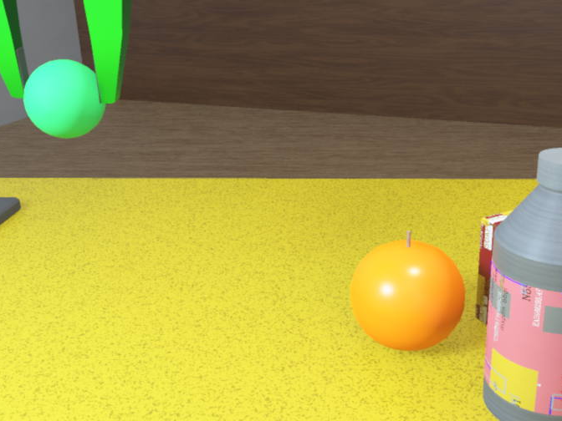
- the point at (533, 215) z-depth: 350 millimetres
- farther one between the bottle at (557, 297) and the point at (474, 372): the point at (474, 372)
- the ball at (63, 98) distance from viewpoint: 385 millimetres
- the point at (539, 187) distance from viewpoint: 356 millimetres
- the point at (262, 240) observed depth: 630 millimetres
